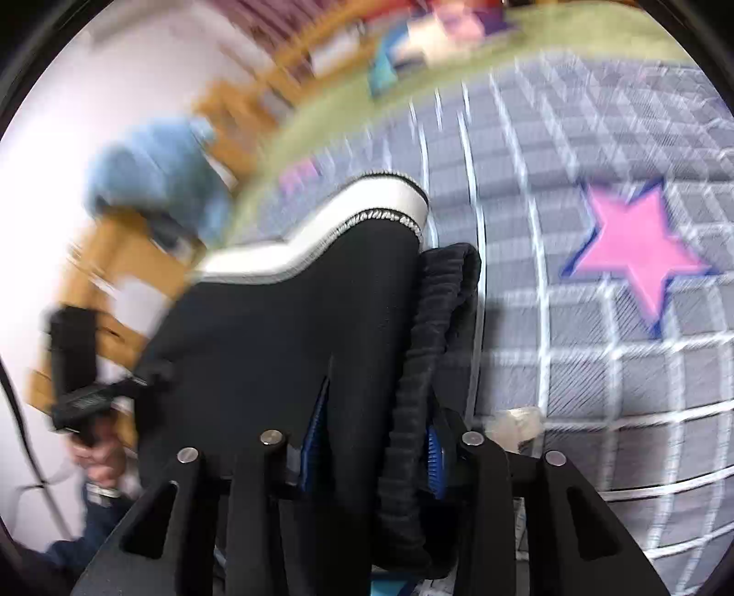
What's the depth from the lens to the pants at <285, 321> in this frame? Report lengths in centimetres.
17.7
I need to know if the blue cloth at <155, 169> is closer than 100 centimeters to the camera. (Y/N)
Y
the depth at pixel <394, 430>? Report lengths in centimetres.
10.1
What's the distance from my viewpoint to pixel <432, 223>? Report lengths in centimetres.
22.4
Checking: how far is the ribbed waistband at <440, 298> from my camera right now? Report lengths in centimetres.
11.7
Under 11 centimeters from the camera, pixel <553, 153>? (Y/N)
N
